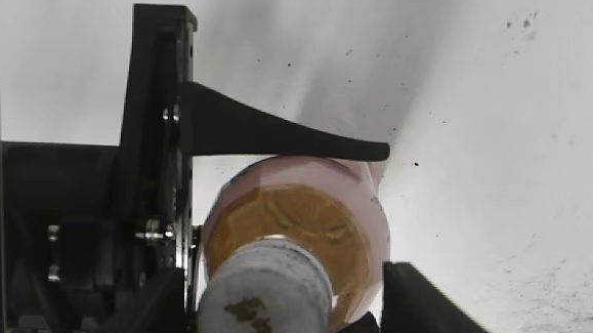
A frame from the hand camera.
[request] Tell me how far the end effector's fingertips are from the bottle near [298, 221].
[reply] 0.028 m
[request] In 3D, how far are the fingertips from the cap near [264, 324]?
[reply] 0.013 m
